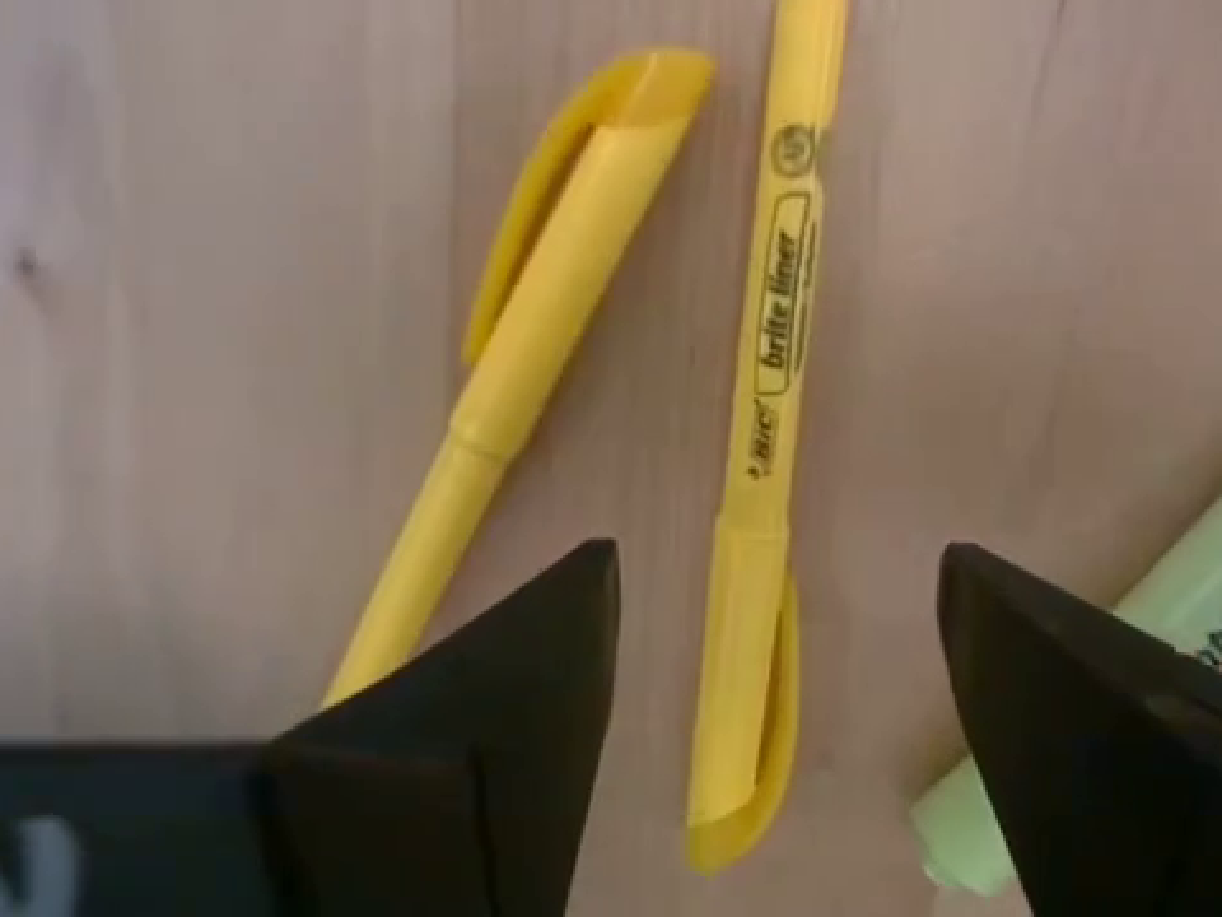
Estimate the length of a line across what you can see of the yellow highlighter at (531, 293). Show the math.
True size ≈ 10.7 cm
Edges: (346, 649), (656, 53)
Size in pixels = √((656 − 346)² + (649 − 53)²) = 672 px
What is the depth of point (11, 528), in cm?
13.7
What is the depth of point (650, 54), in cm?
11.1
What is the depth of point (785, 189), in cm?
11.5
